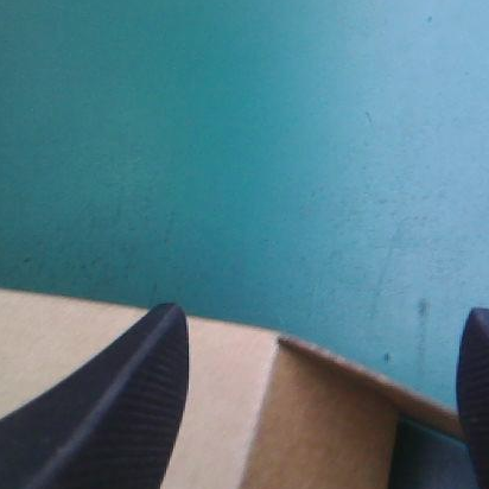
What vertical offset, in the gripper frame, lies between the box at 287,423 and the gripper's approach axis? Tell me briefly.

8.5cm down.

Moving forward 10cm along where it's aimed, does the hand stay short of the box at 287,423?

Nope.

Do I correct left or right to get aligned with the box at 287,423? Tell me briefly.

Left, judging by the image.

